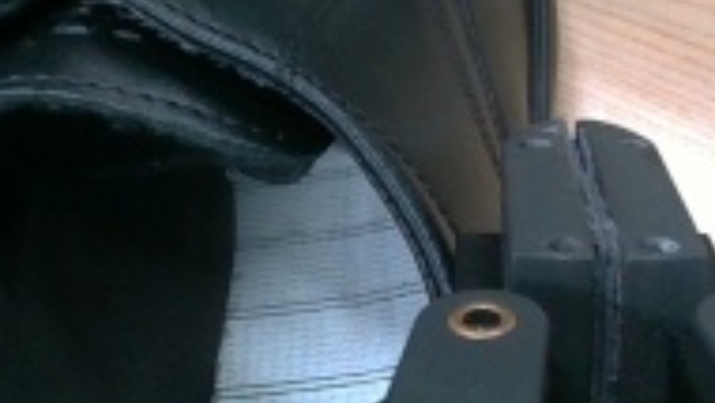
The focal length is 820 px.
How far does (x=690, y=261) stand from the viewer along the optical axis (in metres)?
0.074

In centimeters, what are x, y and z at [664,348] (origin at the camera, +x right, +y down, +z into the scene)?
(3.0, 1.4, 7.6)

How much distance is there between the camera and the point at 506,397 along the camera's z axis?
0.062 m

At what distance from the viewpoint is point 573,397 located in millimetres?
79

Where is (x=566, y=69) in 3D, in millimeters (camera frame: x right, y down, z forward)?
(50, -32, 190)

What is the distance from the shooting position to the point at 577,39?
19.2 centimetres

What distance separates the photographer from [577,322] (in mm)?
77

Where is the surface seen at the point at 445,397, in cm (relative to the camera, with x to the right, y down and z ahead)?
(0.7, 1.5, 6.3)

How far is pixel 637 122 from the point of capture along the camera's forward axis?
17.9 cm

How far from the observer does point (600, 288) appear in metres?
0.076

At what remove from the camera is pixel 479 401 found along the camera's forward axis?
62mm

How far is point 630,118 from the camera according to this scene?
0.589 ft
